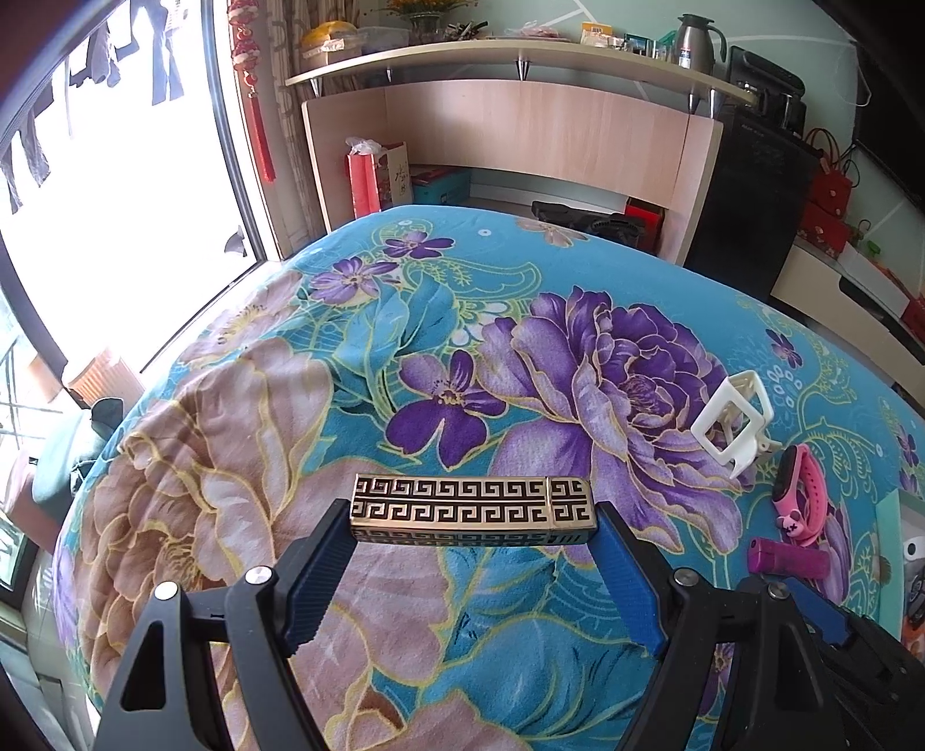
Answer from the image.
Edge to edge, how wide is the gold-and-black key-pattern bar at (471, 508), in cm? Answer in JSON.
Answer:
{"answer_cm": 2.2}
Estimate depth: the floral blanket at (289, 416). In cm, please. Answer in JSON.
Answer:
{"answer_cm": 18.0}
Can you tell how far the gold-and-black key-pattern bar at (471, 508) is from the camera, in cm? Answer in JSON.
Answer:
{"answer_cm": 10.6}
